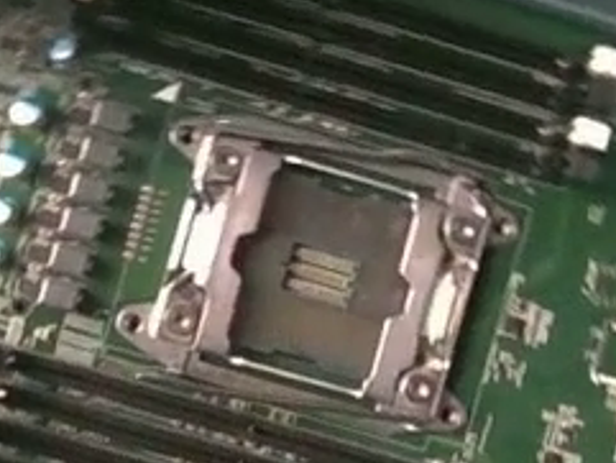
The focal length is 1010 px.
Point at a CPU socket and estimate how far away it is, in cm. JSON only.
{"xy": [325, 267], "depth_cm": 29.0}
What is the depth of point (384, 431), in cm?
29.0
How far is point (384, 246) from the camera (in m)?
0.290
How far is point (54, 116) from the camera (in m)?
0.291
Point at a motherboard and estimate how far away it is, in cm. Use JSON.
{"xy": [246, 274], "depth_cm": 28.9}
